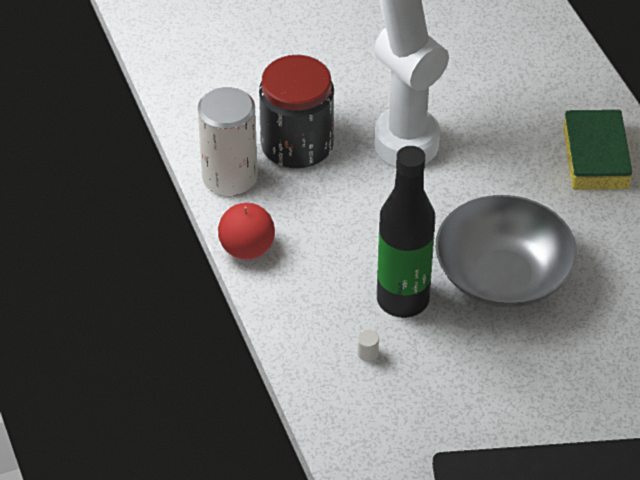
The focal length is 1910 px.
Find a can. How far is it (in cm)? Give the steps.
Pixel: (228, 141)
Opposite edges: (225, 87), (229, 195)
Size in pixels = √((229 - 225)² + (195 - 87)²) = 108 px
True size ≈ 13.1 cm
Distance = focal length × true size / size in pixels = 1910 × 13.1 / 108 = 231.7 cm
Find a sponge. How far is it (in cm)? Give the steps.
Pixel: (597, 149)
Opposite edges: (567, 153), (627, 145)
Size in pixels = √((627 - 567)² + (153 - 145)²) = 61 px
True size ≈ 7.2 cm
Distance = focal length × true size / size in pixels = 1910 × 7.2 / 61 = 225.4 cm
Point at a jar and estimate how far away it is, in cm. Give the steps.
Pixel: (296, 111)
Opposite edges: (296, 55), (296, 167)
Size in pixels = 167 - 55 = 112 px
True size ≈ 13.2 cm
Distance = focal length × true size / size in pixels = 1910 × 13.2 / 112 = 225.1 cm
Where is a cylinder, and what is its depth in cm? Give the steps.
Pixel: (368, 345)
Opposite edges: (368, 330), (368, 360)
Size in pixels = 360 - 330 = 30 px
True size ≈ 3.3 cm
Distance = focal length × true size / size in pixels = 1910 × 3.3 / 30 = 210.1 cm
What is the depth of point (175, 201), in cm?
349.1
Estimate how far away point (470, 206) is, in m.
2.17
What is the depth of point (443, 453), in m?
1.99
